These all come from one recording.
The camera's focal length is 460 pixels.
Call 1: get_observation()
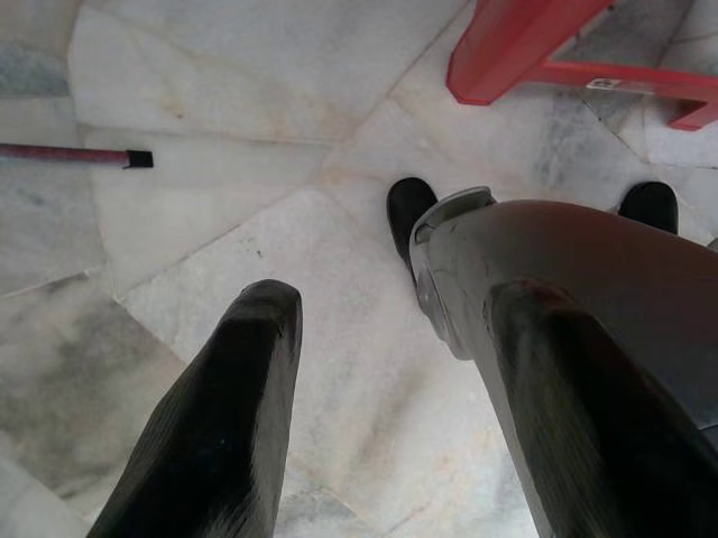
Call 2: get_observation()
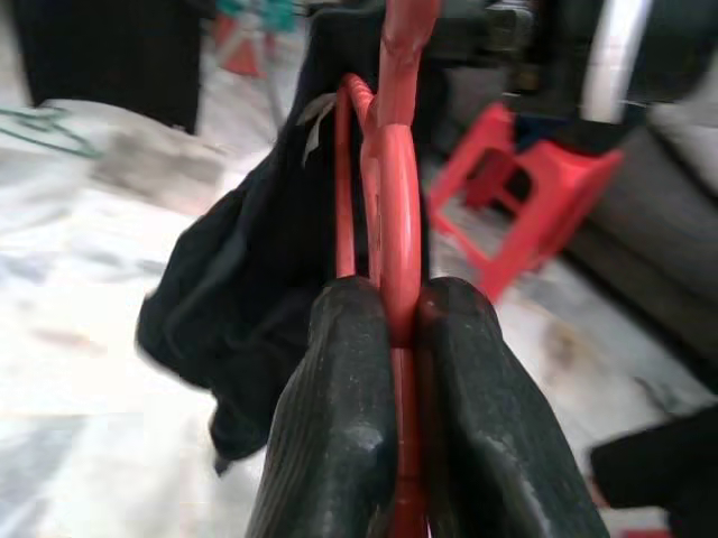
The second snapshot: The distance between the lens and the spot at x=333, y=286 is 8.1 centimeters.
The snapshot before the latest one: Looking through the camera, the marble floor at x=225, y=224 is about 61.7 centimeters away.
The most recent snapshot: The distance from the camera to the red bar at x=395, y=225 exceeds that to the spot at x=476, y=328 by 2.0 centimeters.
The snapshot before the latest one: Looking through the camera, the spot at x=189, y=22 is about 58.1 centimeters away.
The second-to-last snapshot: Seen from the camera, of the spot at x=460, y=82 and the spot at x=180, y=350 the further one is the spot at x=180, y=350.
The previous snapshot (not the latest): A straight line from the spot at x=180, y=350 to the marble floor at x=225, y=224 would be 19.2 centimeters long.
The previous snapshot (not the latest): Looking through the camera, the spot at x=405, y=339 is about 63.5 centimeters away.
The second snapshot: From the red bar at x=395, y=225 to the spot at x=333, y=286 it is 1.9 centimeters.
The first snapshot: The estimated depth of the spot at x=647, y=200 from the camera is 59.7 centimeters.
